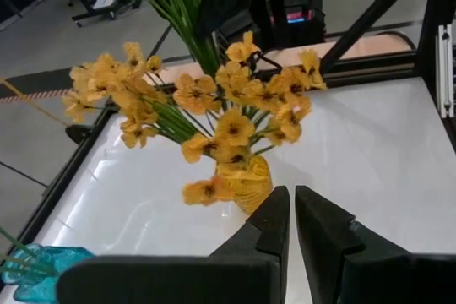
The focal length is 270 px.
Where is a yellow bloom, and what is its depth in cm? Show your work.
Location: (234, 131)
Edges: (219, 117), (249, 136)
Size in pixels = √((249 − 219)² + (136 − 117)²) = 36 px
Actual size ≈ 2.9 cm
Depth = focal length × actual size / size in pixels = 270 × 2.9 / 36 = 21.8 cm
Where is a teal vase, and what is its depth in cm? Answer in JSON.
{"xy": [52, 260], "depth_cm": 33.3}
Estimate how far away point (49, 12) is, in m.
4.635
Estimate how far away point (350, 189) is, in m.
0.416
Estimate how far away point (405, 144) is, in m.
0.442
